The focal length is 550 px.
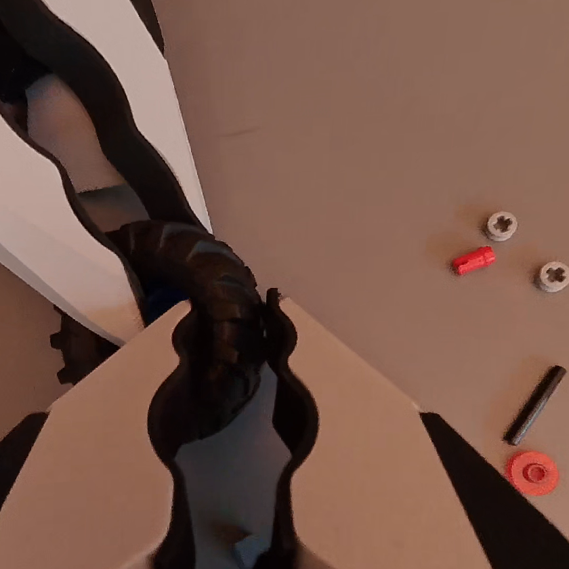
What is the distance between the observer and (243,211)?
6.92 inches

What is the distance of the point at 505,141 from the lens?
17.3 cm

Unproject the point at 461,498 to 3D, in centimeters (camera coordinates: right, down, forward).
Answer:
(2.5, 3.1, 7.8)

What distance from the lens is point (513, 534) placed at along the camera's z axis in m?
0.073

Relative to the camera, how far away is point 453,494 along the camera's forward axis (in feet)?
0.258

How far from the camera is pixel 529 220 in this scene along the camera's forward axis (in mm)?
164

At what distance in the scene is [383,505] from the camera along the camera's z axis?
76 mm

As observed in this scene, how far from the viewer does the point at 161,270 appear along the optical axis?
13.2 cm

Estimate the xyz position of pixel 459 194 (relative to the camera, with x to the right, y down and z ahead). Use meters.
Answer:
(0.050, -0.024, 0.170)

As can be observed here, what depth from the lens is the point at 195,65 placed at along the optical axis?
0.195 meters

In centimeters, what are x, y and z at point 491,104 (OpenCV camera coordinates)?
(6.0, -5.1, 17.8)

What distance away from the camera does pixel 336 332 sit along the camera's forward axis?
6.29 inches
